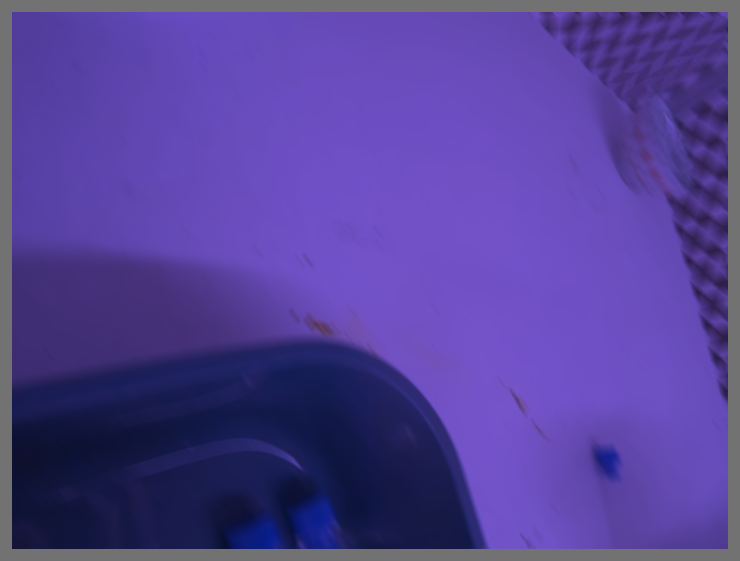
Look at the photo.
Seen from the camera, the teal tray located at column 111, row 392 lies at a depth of ninety-one millimetres.
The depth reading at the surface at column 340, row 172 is two hundred fifty-two millimetres.
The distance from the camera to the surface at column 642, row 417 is three hundred ninety-four millimetres.
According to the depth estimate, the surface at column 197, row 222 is one hundred eighty-nine millimetres from the camera.
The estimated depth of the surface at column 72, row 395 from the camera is eighty-seven millimetres.
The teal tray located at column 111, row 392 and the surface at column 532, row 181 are three hundred seventy-eight millimetres apart.
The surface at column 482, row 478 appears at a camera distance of two hundred thirty-nine millimetres.
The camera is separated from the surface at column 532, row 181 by three hundred ninety-eight millimetres.
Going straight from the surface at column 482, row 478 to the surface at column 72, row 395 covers two hundred eleven millimetres.
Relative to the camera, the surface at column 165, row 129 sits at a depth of one hundred ninety-six millimetres.
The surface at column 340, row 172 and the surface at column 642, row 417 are three hundred forty-eight millimetres apart.
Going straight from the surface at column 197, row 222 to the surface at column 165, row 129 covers thirty-eight millimetres.
